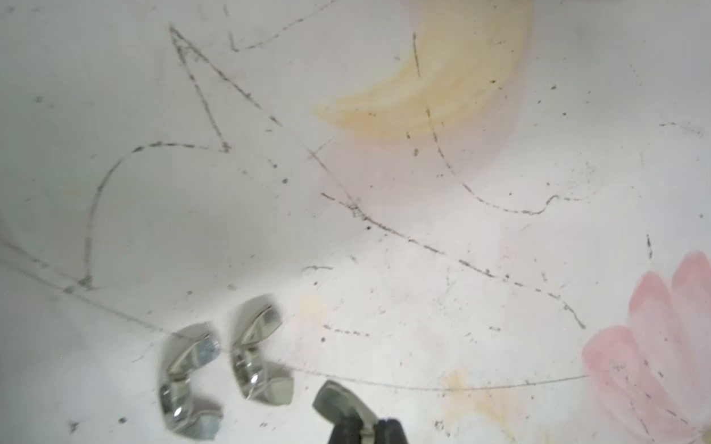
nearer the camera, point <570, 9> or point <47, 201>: Point <47, 201>
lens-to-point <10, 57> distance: 5.6 in
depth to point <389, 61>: 6.8 in
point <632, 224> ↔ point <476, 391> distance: 4.7 in
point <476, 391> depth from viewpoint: 7.1 in
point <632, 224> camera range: 7.9 in
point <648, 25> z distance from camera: 8.0 in
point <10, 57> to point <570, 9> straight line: 9.5 in
